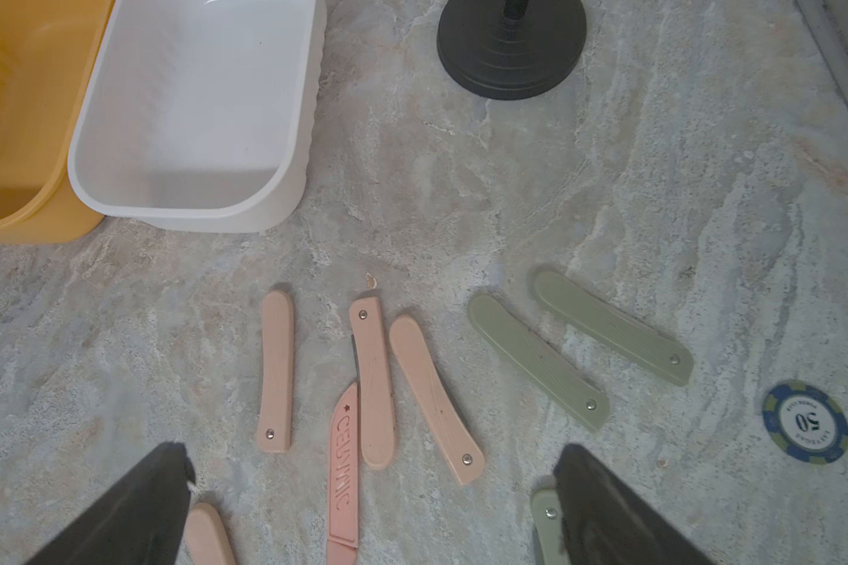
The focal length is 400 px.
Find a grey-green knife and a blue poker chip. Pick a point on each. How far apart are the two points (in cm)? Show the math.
Grey-green knife: at (664, 356), depth ~ 24.1 cm
Blue poker chip: at (805, 420), depth ~ 22.7 cm
Offset in the image plane ~ 7.7 cm
Depth offset = 24.1 - 22.7 = 1.4 cm
Total distance = sqrt(offset in the image plane**2 + depth offset**2) = sqrt(7.7**2 + 1.4**2) = 7.8 cm
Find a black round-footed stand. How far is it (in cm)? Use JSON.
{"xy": [511, 21], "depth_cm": 31.7}
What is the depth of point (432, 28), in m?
0.352
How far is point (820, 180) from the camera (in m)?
0.267
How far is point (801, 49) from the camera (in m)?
0.296
